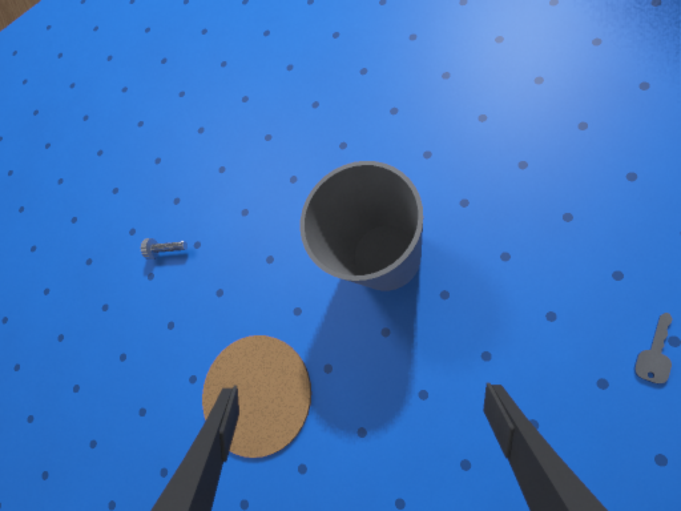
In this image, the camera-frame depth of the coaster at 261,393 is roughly 14.7 inches.
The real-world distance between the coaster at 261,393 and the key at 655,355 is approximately 10.8 inches.
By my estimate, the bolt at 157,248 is 16.8 inches from the camera.
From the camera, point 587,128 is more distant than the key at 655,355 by 2.2 inches.
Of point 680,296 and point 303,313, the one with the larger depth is point 303,313.
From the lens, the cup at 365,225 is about 14.8 inches away.
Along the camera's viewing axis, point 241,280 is 16.1 inches out.
